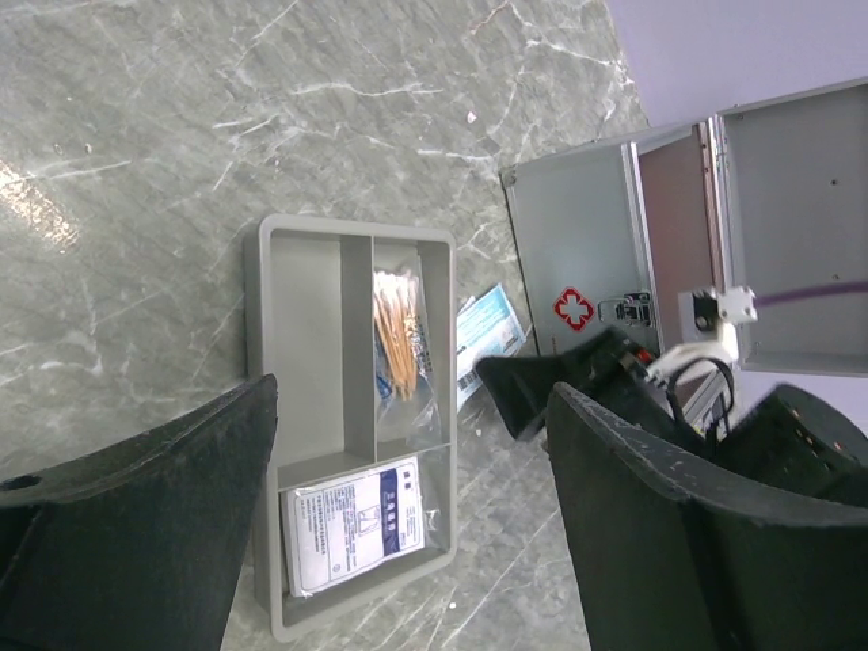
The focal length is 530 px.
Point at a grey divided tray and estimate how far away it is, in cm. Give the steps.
Pixel: (309, 339)
Edges: (349, 221), (356, 605)
Size in the image = √((356 − 349)² + (605 − 221)²) = 384 px
True size ≈ 23.2 cm
Depth = focal length × true size / size in the image = 530 × 23.2 / 384 = 32.0 cm
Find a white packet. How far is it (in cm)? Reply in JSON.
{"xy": [357, 522], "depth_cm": 33.3}
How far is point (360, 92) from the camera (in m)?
0.350
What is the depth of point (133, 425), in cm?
26.6
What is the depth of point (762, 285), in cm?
52.2
